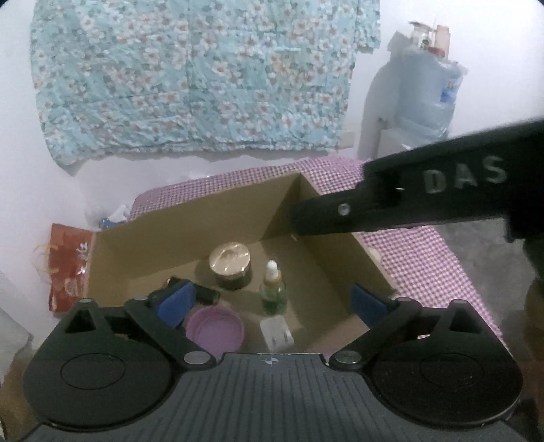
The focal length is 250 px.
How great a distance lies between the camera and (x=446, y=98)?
2.301ft

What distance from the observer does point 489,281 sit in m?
0.884

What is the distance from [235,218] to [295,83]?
693mm

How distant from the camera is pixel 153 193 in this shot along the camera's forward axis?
1.707 feet

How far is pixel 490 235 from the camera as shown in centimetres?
107.0

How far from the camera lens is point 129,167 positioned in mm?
878

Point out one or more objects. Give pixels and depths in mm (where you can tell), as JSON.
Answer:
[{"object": "checked bedsheet", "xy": [424, 258], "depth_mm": 353}, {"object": "cardboard box", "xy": [340, 268], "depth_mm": 302}, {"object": "white block", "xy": [276, 335], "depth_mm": 281}, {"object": "floral cloth", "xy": [203, 78], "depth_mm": 737}, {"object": "water dispenser", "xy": [428, 98]}, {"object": "little green bottle", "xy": [272, 288], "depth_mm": 261}]

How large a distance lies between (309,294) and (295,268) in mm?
50

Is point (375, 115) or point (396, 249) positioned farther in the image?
point (375, 115)

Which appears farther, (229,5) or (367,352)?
(229,5)

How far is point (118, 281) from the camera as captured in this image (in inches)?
12.39

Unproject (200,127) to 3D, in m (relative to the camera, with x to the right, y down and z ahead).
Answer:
(-0.261, -0.340, 0.854)

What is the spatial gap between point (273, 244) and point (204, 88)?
0.649m

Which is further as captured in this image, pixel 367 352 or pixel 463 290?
pixel 463 290

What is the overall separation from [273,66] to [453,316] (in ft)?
2.959

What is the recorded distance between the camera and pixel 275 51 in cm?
72.9

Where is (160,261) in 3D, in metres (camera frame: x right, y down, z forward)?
(-0.168, 0.060, 0.354)

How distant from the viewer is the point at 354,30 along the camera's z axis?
2.334 ft
